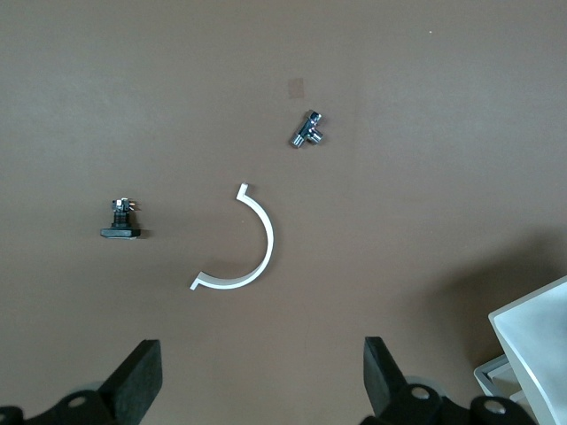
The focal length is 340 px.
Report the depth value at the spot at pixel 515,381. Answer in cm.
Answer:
56.9 cm.
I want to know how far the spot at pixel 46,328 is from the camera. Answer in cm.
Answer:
60.1 cm.
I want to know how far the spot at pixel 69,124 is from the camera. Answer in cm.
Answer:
53.8 cm.
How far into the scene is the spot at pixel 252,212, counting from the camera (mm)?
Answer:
557 mm.
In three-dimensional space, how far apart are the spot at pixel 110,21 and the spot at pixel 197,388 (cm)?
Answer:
62.0 cm.
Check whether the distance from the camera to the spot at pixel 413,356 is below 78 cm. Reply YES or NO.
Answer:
YES.
